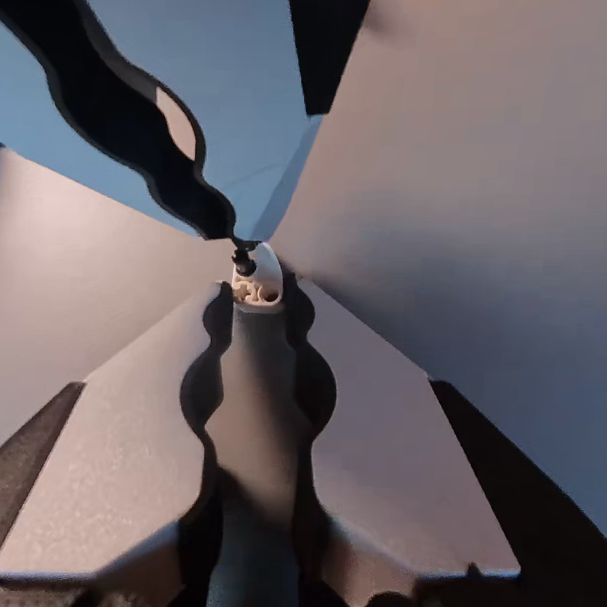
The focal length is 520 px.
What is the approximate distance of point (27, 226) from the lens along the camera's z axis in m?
0.176

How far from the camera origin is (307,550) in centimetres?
7.4

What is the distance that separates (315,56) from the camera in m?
0.075

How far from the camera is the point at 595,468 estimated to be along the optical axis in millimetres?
133

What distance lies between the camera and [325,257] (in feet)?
0.524

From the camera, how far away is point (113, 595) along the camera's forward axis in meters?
0.058

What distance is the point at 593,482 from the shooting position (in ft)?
0.434
